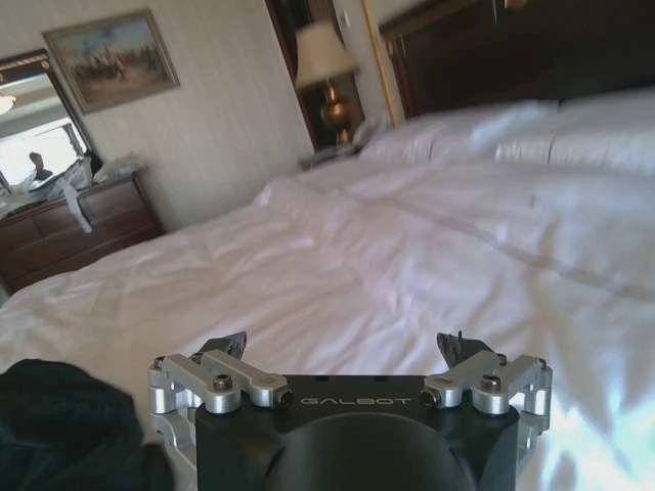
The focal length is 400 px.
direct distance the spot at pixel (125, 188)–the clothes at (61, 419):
2.90 m.
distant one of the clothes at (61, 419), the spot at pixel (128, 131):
The spot at pixel (128, 131).
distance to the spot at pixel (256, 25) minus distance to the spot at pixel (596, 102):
2.36 m.
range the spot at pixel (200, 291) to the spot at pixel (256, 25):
3.32 m.
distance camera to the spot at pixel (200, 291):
1.01 m.
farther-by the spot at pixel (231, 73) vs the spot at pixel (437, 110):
1.52 m.
